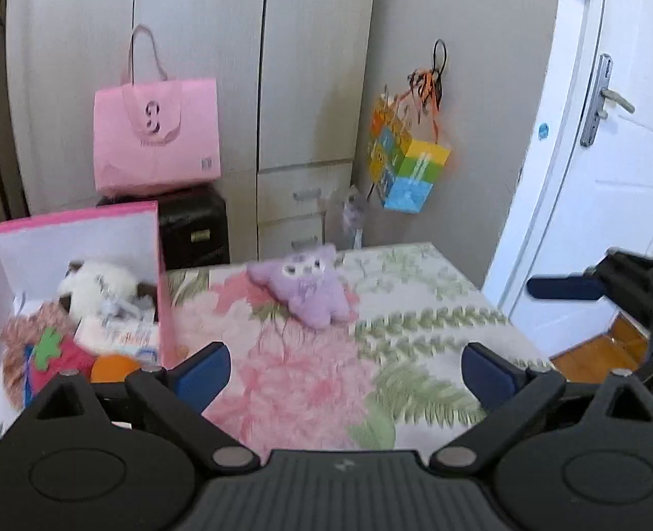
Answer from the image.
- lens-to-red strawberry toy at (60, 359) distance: 23.3 centimeters
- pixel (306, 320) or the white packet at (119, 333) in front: the white packet at (119, 333)
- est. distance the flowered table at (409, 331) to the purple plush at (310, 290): 11.6 centimeters
